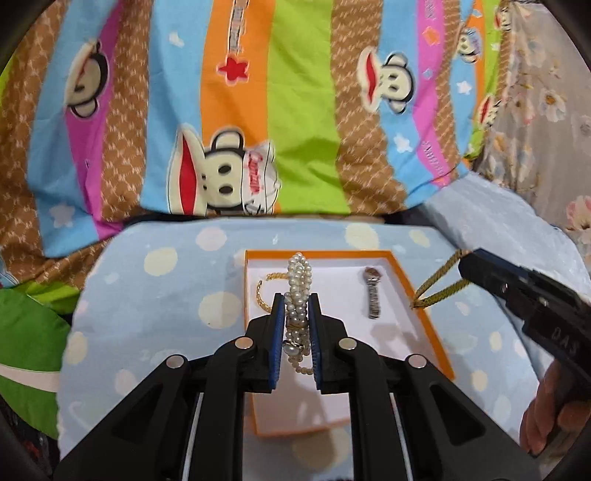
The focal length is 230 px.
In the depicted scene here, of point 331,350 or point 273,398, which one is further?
point 273,398

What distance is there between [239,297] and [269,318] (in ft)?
0.554

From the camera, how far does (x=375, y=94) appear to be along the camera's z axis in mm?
462

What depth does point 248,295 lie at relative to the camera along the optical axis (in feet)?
0.832

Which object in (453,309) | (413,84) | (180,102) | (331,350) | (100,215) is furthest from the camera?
(413,84)

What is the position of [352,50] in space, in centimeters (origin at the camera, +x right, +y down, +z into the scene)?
(14.0, -46.1, 39.7)

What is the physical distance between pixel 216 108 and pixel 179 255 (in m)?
0.264

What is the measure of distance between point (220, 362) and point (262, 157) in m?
0.400

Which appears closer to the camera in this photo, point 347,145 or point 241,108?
point 241,108

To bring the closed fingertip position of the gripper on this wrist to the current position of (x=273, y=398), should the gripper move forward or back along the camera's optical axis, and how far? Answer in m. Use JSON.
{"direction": "forward", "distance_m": 0.041}

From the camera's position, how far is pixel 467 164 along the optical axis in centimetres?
71.8

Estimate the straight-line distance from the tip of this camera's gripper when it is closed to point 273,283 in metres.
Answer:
0.146

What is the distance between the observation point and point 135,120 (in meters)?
0.317

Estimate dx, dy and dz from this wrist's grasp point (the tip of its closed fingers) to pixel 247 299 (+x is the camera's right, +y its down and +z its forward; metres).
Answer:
(-0.051, 0.029, 0.107)

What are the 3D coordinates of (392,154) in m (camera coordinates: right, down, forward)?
(0.240, -0.211, 0.494)

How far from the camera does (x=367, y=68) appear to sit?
1.407 ft

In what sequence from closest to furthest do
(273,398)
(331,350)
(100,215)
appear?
(331,350), (273,398), (100,215)

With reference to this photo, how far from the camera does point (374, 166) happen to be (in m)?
0.476

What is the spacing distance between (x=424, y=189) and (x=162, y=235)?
560 millimetres

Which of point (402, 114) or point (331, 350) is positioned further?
point (402, 114)

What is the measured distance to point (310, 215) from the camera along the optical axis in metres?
0.449

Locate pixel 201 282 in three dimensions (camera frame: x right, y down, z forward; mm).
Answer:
(-115, 51, 258)

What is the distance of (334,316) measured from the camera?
252 mm

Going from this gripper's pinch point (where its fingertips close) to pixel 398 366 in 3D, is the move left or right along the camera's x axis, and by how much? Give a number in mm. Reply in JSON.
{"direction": "right", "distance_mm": 37}

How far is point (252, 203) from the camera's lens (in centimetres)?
40.0

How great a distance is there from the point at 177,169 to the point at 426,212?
21.06 inches

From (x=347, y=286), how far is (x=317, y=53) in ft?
1.592
